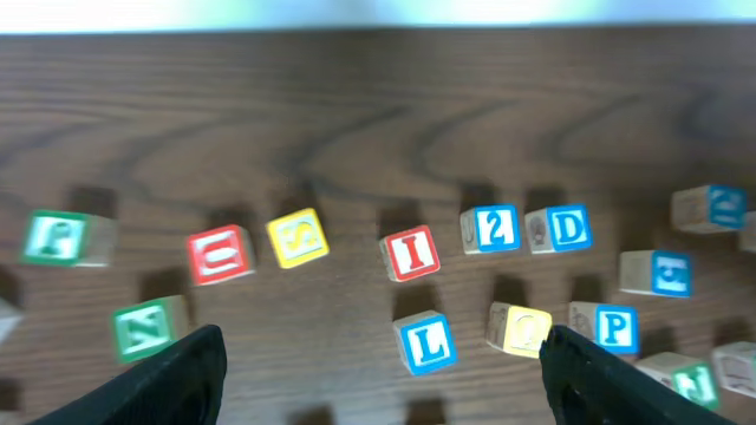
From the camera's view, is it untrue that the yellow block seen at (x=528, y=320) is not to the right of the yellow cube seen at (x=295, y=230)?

yes

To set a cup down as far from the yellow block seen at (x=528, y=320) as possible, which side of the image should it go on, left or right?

left

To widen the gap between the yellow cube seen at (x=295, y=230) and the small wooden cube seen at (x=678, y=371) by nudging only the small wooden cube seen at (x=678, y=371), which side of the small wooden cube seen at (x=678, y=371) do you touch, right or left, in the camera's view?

left

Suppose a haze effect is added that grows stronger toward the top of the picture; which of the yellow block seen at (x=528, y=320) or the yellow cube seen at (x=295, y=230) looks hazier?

the yellow cube

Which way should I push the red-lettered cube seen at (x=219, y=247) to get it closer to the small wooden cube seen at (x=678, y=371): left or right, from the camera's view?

right

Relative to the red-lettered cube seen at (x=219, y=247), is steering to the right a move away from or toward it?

away from

